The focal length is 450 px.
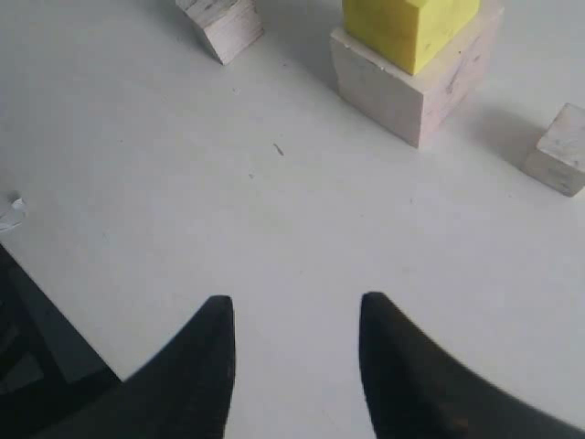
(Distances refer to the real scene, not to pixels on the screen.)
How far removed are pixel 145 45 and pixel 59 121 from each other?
113mm

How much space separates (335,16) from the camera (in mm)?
412

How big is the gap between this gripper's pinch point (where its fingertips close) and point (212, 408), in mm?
33

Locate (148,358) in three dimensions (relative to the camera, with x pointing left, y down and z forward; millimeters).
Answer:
(109, 120, 348)

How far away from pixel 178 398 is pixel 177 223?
318 mm

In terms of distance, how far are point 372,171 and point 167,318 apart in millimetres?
198

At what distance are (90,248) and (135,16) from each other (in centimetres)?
24.6

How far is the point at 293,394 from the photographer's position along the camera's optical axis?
31.4cm

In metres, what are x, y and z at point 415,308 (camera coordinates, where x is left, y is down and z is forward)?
(-0.087, 0.074, 0.314)

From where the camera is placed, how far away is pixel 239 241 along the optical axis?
362 mm

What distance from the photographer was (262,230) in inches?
14.16

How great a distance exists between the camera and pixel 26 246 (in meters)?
0.407

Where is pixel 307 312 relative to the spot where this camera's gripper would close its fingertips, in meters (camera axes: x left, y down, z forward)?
(-0.011, 0.047, 0.211)

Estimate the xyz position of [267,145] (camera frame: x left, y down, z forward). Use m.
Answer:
(0.020, -0.048, 0.385)

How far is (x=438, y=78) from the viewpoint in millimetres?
283

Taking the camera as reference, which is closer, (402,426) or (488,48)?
(402,426)

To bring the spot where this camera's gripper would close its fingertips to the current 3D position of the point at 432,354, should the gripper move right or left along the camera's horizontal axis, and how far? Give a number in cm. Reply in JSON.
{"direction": "right", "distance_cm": 2.5}

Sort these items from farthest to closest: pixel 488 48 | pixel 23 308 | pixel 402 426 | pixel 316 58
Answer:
1. pixel 23 308
2. pixel 316 58
3. pixel 488 48
4. pixel 402 426

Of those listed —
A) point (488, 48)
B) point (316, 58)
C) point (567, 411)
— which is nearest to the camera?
point (567, 411)

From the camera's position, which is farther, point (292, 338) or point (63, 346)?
point (63, 346)

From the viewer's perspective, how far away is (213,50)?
0.409 metres

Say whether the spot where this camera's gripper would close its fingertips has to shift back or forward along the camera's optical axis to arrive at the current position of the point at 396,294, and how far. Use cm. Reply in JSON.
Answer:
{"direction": "forward", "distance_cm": 20.0}

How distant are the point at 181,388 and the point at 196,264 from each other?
0.295 m

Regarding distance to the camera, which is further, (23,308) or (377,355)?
(23,308)

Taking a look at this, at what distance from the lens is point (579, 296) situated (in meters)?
0.294

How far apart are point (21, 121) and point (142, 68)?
0.444ft

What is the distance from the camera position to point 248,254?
356 mm
